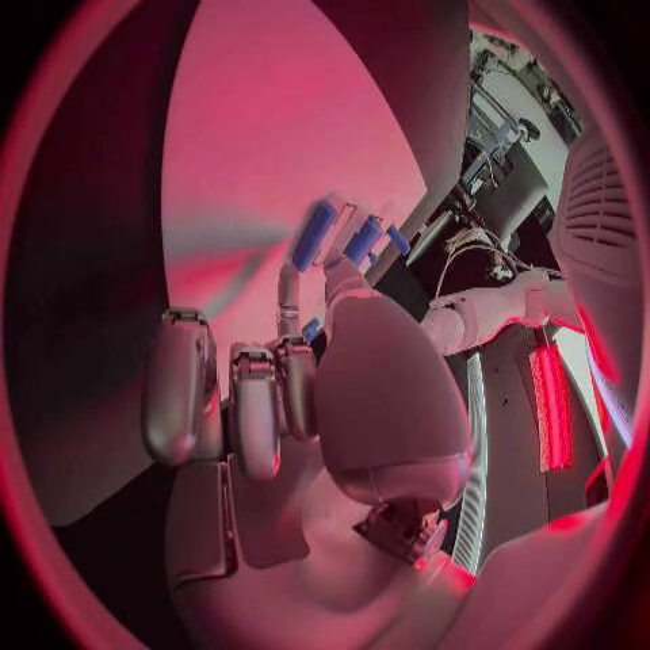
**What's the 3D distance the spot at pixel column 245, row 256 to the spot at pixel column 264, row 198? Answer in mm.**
Somewhere around 35 millimeters.

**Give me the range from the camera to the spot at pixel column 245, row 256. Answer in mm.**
110 millimeters from the camera.

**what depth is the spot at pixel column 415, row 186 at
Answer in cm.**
The camera is 22 centimeters from the spot at pixel column 415, row 186.

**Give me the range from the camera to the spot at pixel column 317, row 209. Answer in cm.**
12 centimeters or so.

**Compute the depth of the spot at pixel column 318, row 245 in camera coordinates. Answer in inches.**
Maybe 6 inches.

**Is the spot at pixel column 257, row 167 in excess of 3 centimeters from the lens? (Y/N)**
Y

